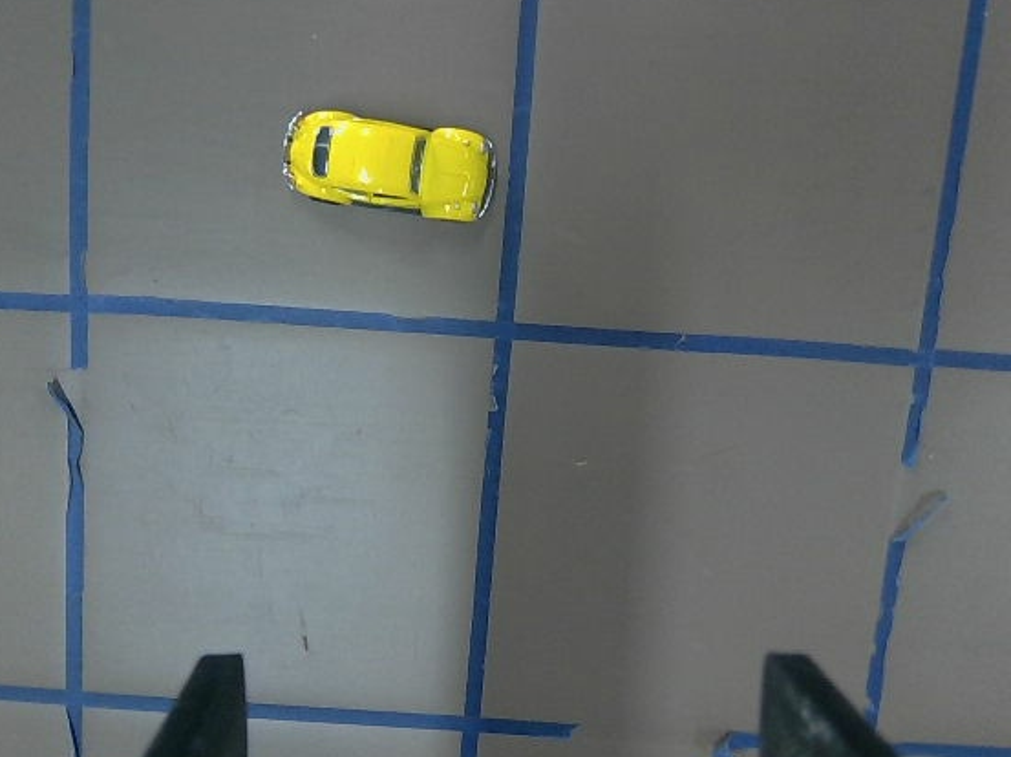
### If I'm looking through this camera, how far away is the yellow beetle car? Tell me briefly.
Close to 448 millimetres.

### How far does the yellow beetle car extend at its longest? Tell me briefly.
Probably 116 millimetres.

### Looking at the picture, what's the actual width of the yellow beetle car? Tell me briefly.
Best guess: 44 millimetres.

